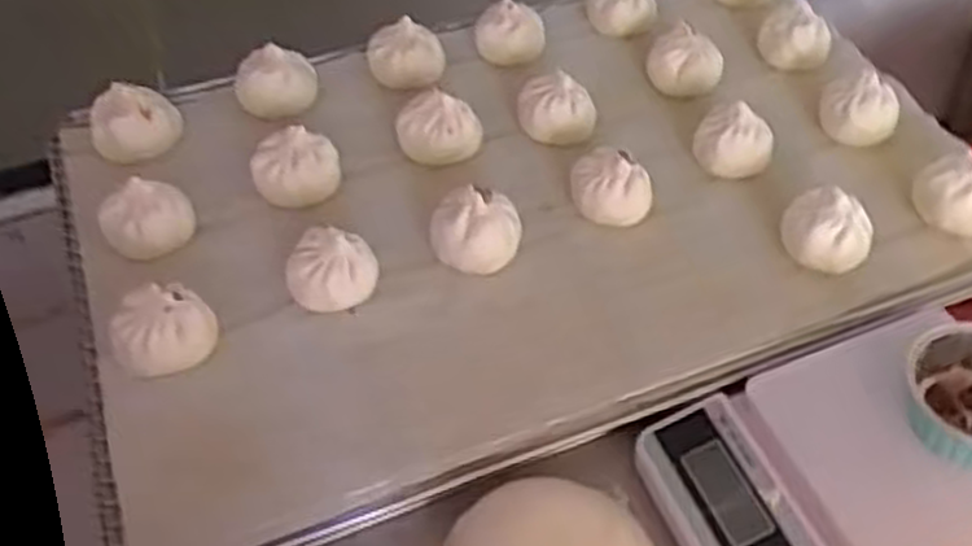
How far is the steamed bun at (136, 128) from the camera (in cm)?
72.5
